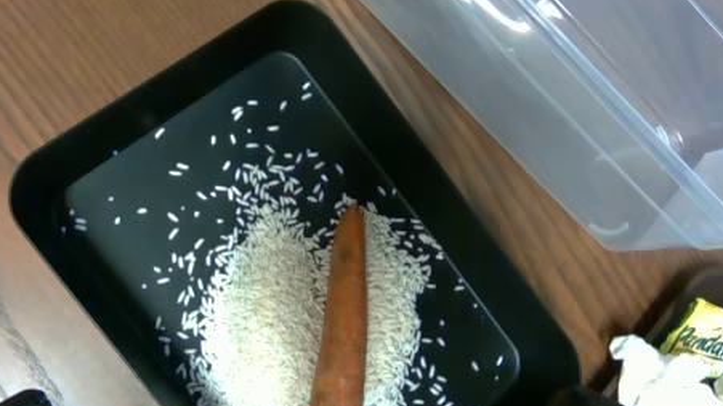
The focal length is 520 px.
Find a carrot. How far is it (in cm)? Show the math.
Pixel: (335, 405)
Opposite edges: (324, 325), (367, 330)
Size in the image = √((367 - 324)² + (330 - 325)²) = 43 px
Real size ≈ 2.3 cm
Distance from the camera = focal length · real size / size in the image = 520 · 2.3 / 43 = 27.8 cm
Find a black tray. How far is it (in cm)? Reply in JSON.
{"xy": [282, 56], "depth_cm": 30.6}
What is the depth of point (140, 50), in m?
0.292
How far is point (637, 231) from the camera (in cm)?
31.1
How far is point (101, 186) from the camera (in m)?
0.275
